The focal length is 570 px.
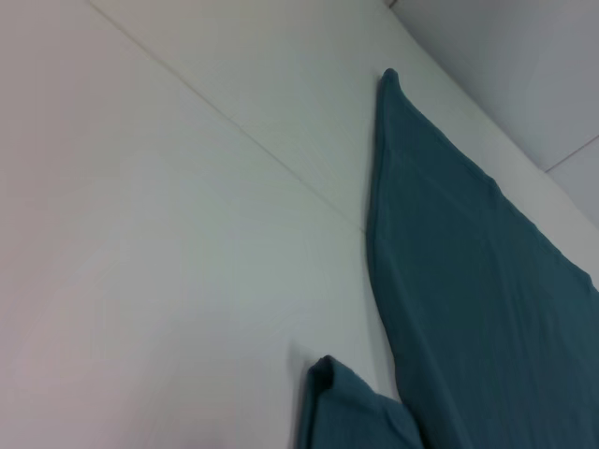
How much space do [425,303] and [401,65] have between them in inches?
17.01

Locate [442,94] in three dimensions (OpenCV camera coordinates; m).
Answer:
(0.205, -0.186, 0.790)

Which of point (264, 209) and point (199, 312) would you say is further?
point (264, 209)

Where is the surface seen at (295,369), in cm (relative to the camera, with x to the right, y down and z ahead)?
(0.1, 6.3, 25.3)

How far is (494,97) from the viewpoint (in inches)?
36.38

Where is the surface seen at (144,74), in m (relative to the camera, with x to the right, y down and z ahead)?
(-0.079, -0.082, 0.303)

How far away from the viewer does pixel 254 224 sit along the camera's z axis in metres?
0.295

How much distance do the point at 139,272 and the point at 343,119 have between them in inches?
11.40

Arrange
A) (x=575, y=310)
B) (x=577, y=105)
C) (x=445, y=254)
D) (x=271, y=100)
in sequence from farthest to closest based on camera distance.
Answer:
(x=577, y=105)
(x=575, y=310)
(x=445, y=254)
(x=271, y=100)

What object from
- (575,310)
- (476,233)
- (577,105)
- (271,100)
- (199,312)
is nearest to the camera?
(199,312)

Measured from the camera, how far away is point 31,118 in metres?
0.229

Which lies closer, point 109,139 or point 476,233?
point 109,139

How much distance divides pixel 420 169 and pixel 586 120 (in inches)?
21.75

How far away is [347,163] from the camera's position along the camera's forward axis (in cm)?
42.7

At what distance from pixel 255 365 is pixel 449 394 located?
128mm

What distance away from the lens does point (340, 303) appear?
12.20 inches

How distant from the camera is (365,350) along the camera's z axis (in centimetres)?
30.1

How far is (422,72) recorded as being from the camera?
783mm

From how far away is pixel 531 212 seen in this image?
2.450 feet

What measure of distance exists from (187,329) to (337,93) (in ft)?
1.075

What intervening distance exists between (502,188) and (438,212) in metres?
0.256

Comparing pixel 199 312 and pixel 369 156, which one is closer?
pixel 199 312

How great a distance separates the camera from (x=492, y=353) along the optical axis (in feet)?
1.345
